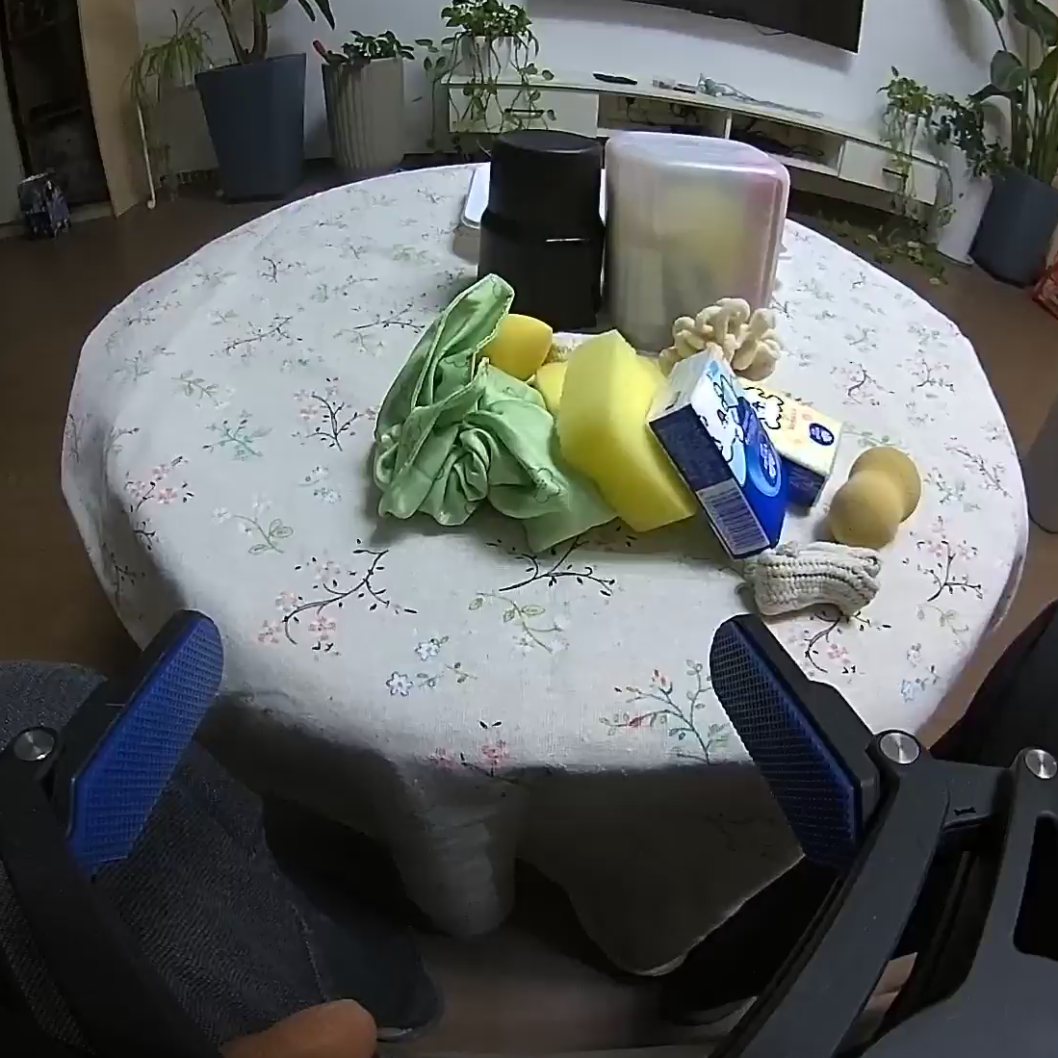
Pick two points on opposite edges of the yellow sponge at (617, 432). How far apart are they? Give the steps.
Physical size ~ 8.0 cm
Opposite edges: (594, 338), (642, 531)
Size in the image = sqrt((642 - 594)**2 + (531 - 338)**2) = 199 px
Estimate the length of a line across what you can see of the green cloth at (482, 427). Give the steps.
Physical size ~ 7.4 cm
Opposite edges: (374, 477), (542, 400)
Size in the image = sqrt((542 - 374)**2 + (477 - 400)**2) = 185 px
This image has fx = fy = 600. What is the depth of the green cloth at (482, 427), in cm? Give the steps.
Distance from the camera = focal length * physical size / size in the image = 600 * 7.4 / 185 = 24.0 cm
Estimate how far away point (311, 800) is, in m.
0.202
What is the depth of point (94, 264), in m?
1.684
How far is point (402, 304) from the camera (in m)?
0.389
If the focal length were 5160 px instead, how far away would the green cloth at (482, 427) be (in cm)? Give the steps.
Distance from the camera = focal length * physical size / size in the image = 5160 * 7.4 / 185 = 206.4 cm
